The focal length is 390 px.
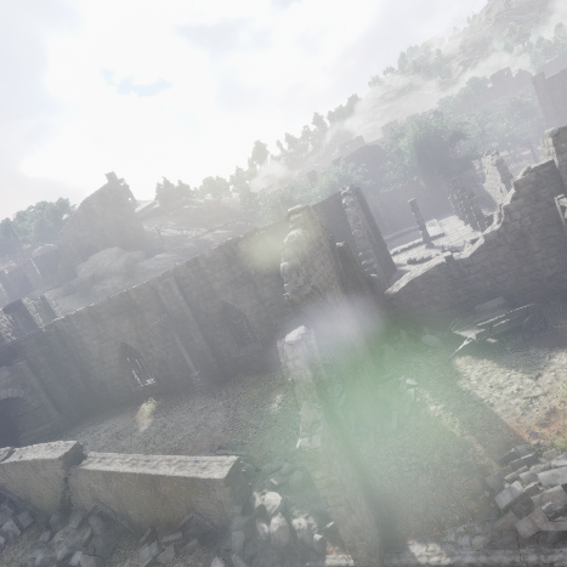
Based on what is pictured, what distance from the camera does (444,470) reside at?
10.6 metres

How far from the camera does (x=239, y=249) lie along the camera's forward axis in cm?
2000

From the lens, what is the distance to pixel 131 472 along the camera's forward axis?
12.6 metres

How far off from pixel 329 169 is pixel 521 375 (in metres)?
42.3

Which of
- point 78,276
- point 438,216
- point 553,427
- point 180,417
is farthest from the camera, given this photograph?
point 78,276

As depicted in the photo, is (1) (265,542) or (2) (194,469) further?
(2) (194,469)

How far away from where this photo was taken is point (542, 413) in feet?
35.5

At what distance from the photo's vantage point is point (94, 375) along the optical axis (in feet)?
83.4

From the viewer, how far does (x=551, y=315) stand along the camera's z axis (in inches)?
620

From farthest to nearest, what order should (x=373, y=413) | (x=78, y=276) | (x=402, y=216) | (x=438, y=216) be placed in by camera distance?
(x=78, y=276), (x=402, y=216), (x=438, y=216), (x=373, y=413)

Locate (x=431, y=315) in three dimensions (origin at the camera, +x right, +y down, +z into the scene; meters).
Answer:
(7.10, 1.49, 18.21)

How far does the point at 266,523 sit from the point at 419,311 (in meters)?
11.5

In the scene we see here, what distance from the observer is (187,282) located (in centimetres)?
2144

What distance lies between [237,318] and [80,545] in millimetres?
15255

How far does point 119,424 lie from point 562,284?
23.2 metres

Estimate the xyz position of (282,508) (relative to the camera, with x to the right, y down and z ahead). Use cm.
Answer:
(-1, 644, 1123)

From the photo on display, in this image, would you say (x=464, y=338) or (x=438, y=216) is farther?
(x=438, y=216)

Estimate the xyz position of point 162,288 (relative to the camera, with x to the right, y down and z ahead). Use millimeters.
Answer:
(-6588, 246, 21607)

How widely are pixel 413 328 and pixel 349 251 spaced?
16.5ft

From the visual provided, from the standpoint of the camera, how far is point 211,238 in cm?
5886

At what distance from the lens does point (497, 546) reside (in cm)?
842

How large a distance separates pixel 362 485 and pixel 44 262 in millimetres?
61713

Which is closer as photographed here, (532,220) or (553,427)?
(553,427)
